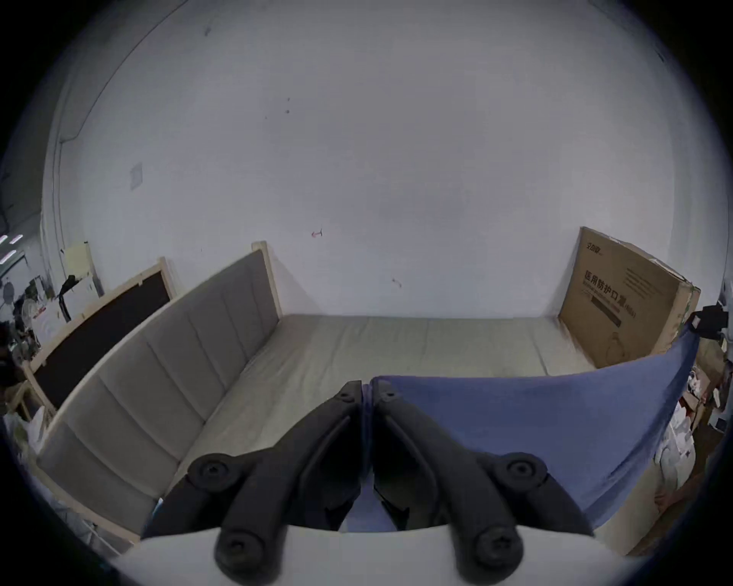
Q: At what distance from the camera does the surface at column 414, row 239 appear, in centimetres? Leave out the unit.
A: 83.2
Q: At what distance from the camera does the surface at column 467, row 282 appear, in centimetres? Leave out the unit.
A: 88.4
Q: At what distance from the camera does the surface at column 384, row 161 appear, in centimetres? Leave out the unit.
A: 70.8
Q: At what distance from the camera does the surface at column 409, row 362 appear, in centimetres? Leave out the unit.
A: 72.6
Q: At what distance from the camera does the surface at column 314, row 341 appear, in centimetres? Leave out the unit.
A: 86.1
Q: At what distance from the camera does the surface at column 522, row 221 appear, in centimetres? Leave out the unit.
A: 72.6
